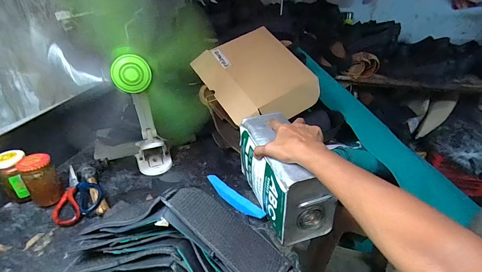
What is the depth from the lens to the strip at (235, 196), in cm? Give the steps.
Opposite edges: (206, 176), (264, 218)
Real size across the line of sight: about 15.6 cm
Size in pixels = sqrt((264 - 206)^2 + (218 - 176)^2) = 72 px
Focal length: about 270 px
Depth = focal length * real size / size in pixels = 270 * 15.6 / 72 = 58.5 cm
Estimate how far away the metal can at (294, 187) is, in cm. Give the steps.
Opposite edges: (250, 117), (316, 237)
Real size across the line of sight: about 28.3 cm
Size in pixels = sqrt((316 - 250)^2 + (237 - 117)^2) = 137 px
Depth = focal length * real size / size in pixels = 270 * 28.3 / 137 = 55.8 cm
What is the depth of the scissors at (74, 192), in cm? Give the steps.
Opposite edges: (72, 166), (52, 219)
Real size across the line of sight: about 12.8 cm
Size in pixels = sqrt((72 - 52)^2 + (219 - 166)^2) = 57 px
Depth = focal length * real size / size in pixels = 270 * 12.8 / 57 = 60.6 cm
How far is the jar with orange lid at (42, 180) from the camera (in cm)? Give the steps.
Opposite edges: (28, 154), (54, 204)
Real size across the line of sight: about 12.3 cm
Size in pixels = sqrt((54 - 28)^2 + (204 - 154)^2) = 56 px
Depth = focal length * real size / size in pixels = 270 * 12.3 / 56 = 59.3 cm
